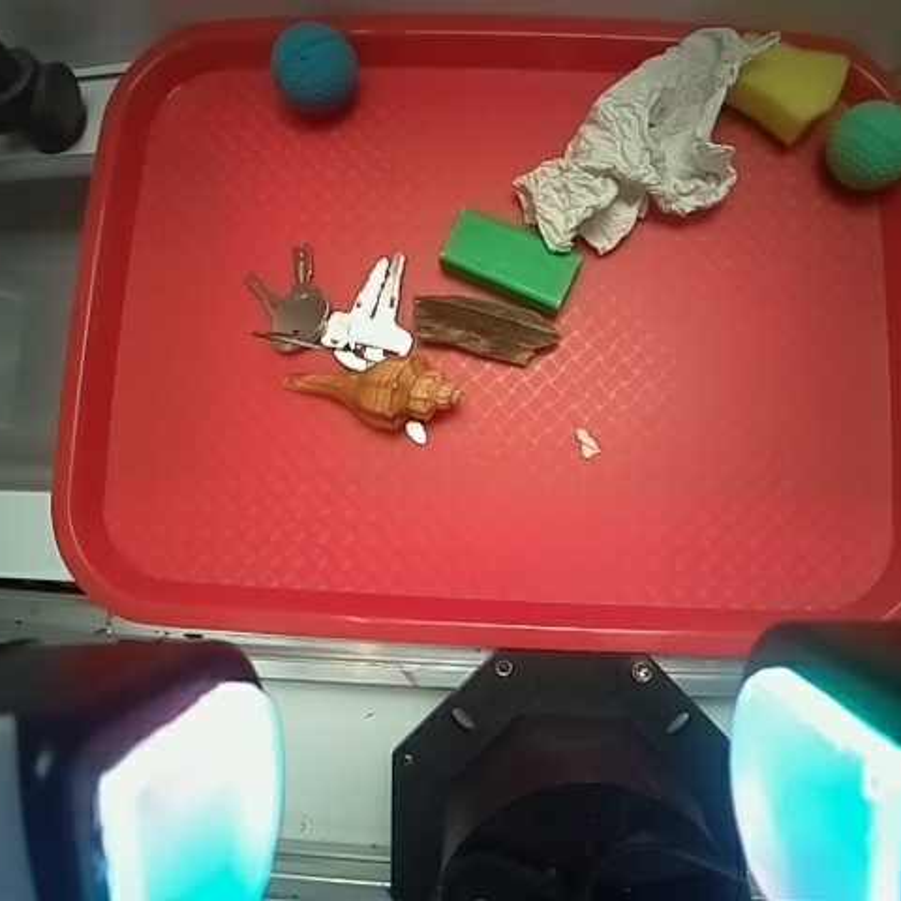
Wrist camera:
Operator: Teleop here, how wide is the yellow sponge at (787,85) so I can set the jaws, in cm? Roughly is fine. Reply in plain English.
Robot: That'd be about 4 centimetres.
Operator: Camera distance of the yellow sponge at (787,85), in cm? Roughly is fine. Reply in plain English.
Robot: Roughly 29 centimetres from the viewpoint.
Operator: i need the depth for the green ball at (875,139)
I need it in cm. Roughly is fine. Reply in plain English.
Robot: Roughly 27 centimetres from the viewpoint.
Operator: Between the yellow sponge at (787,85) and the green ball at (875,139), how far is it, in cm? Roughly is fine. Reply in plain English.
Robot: Roughly 5 centimetres in a straight line.
